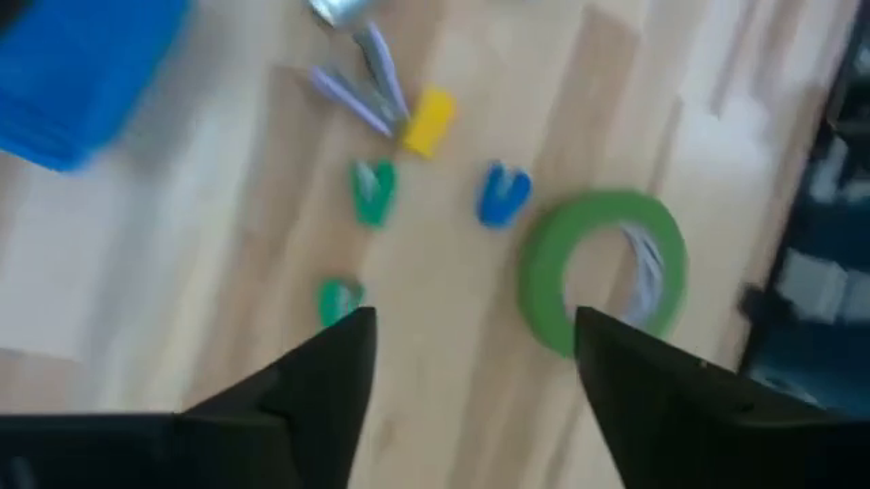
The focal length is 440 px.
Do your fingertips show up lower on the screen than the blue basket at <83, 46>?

yes

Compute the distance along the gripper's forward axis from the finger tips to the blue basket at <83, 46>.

about 13.5 cm

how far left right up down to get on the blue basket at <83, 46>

left by 18.3 cm; up by 7.6 cm

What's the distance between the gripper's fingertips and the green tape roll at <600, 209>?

about 20.2 cm

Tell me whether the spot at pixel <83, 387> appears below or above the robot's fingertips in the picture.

below

